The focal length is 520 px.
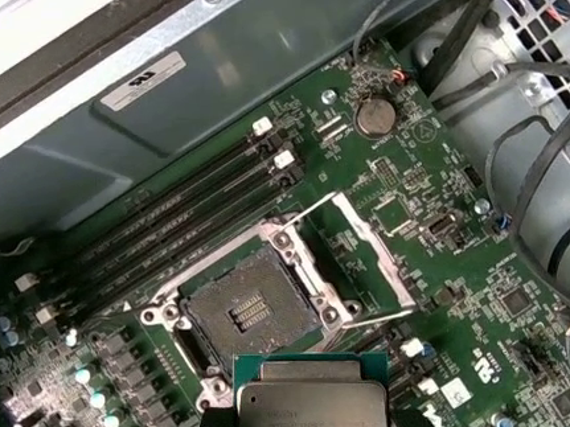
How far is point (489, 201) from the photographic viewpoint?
281 mm

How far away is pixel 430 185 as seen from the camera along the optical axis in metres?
0.282

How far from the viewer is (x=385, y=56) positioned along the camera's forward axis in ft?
0.930

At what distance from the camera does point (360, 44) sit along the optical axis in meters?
0.276

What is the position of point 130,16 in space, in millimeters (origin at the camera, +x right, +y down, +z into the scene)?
(-41, -52, 135)

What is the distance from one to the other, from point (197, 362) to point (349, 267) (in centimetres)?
9.5

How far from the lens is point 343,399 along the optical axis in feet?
0.464

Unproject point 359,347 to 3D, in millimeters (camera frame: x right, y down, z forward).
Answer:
(38, 69, 274)

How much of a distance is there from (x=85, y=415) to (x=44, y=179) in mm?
146

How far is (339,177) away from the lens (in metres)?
0.283

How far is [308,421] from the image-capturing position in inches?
5.51

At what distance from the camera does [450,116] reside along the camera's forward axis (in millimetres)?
296

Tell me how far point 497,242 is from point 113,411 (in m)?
0.225

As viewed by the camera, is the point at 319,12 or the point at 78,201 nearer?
the point at 319,12

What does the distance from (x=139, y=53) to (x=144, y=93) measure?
0.049 metres

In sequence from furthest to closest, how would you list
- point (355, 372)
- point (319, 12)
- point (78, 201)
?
1. point (78, 201)
2. point (319, 12)
3. point (355, 372)

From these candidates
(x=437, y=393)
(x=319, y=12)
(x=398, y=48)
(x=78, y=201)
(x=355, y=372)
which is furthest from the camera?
(x=398, y=48)

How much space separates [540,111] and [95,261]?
260mm

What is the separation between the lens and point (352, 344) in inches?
10.85

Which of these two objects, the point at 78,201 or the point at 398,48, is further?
the point at 398,48

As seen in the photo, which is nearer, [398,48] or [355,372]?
[355,372]

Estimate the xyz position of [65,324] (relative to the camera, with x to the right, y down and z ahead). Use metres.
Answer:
(-0.115, 0.058, 0.272)

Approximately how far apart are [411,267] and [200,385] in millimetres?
129
